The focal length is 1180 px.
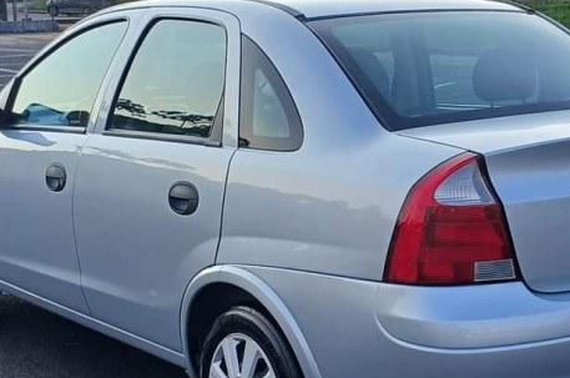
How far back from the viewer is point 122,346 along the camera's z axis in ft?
18.7

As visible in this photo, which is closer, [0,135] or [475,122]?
[475,122]

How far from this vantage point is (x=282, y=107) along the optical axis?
3964 mm

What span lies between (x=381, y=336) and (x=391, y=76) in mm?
1050

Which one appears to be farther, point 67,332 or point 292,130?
point 67,332

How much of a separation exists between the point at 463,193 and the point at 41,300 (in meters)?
2.47

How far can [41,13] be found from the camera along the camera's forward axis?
68.9m

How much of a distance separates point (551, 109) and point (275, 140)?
990 mm

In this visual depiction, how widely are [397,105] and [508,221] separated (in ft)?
2.13

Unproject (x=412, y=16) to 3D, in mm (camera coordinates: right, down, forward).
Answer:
(485, -656, 4498)

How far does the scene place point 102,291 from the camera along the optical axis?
15.4 ft

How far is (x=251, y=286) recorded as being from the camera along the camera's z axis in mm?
3809

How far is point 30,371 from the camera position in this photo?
17.6 feet

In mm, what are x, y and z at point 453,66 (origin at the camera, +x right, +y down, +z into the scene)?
(636, -462, 4443)

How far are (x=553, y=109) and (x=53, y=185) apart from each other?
6.93ft

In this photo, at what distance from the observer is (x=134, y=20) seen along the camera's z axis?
4.87 meters

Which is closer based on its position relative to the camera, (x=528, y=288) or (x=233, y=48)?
(x=528, y=288)

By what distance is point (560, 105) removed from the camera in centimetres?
415

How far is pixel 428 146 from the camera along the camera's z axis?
11.7 ft

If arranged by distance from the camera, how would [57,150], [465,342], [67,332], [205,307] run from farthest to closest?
[67,332] > [57,150] > [205,307] > [465,342]

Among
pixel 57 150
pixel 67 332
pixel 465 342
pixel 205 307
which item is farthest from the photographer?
pixel 67 332

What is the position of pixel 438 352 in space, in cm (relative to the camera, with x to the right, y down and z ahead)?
(44, 47, 333)

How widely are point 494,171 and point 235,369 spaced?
3.72ft
